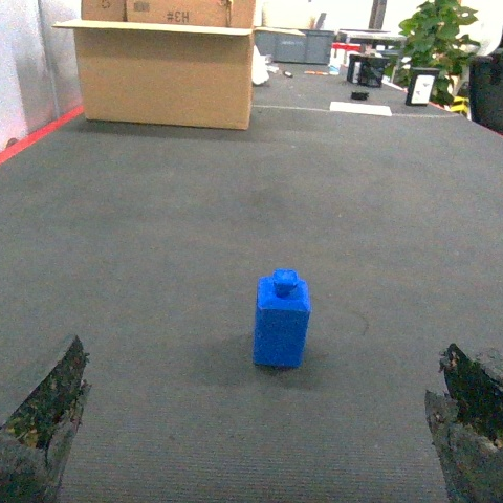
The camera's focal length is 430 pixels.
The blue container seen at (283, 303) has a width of 0.046 metres.
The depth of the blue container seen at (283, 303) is 0.368 metres.
